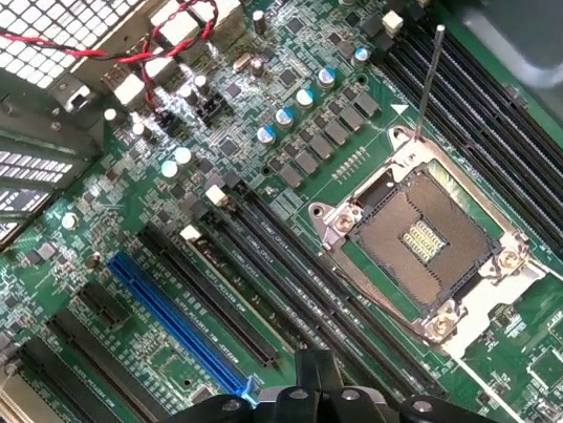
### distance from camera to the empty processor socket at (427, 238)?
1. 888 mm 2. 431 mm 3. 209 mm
3.

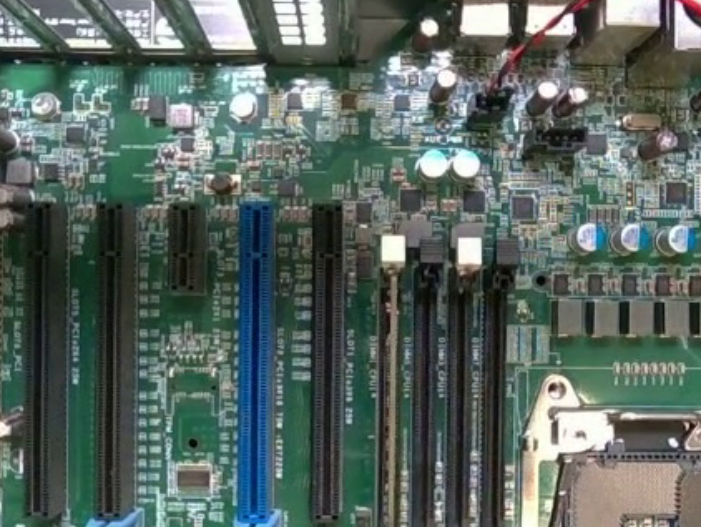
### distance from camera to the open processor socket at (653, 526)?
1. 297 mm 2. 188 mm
2.

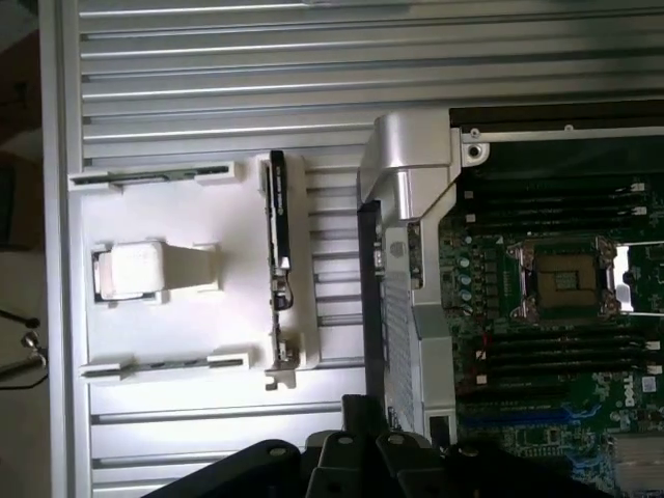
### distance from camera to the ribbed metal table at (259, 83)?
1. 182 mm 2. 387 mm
2.

